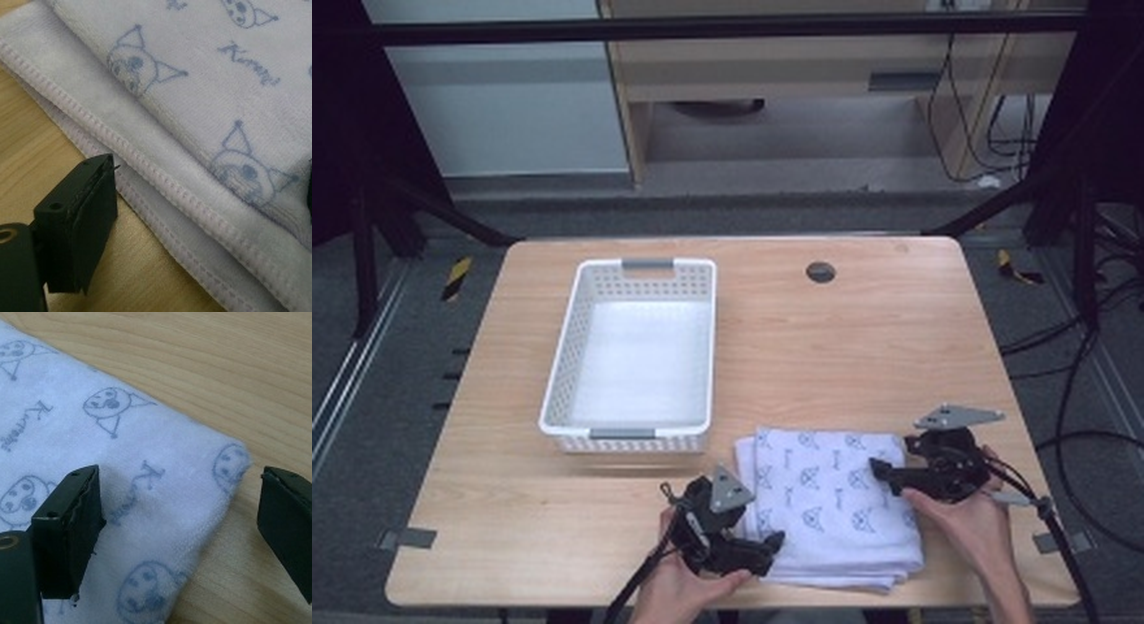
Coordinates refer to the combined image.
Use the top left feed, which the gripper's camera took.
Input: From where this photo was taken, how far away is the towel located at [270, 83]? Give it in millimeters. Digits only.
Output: 89
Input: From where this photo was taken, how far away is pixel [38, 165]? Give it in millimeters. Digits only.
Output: 111
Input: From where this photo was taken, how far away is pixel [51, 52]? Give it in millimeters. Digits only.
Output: 117
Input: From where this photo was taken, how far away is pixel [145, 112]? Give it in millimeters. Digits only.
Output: 103
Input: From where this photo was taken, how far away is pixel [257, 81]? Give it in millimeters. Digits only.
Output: 92
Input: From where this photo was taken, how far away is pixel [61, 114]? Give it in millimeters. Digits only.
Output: 117
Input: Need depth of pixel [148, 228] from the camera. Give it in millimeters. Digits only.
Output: 103
